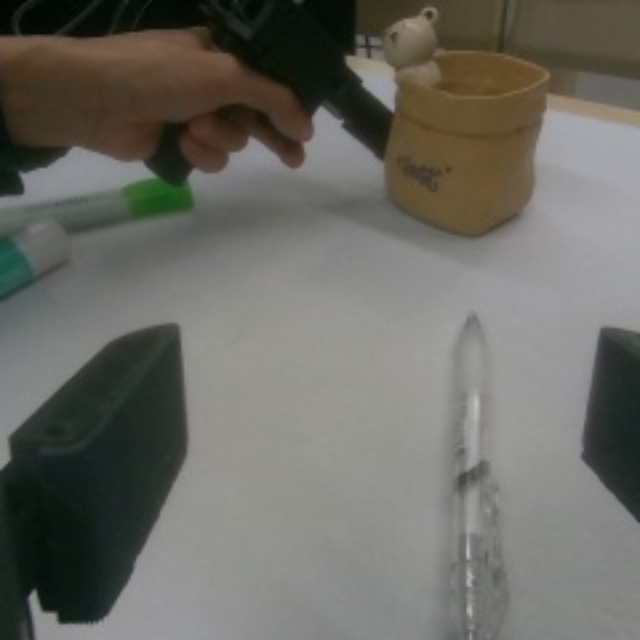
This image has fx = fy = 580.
### What's the distance to the tan holder located at x=460, y=150 from the camera position? Tell me briefly.
Approximately 29.3 cm.

### Before the grasp: does the tan holder located at x=460, y=150 fit within a 11 cm grip aperture? Reply YES or NO.
YES

### Find the depth of the pen located at x=481, y=590. Tell me briefly.
16.8 cm.

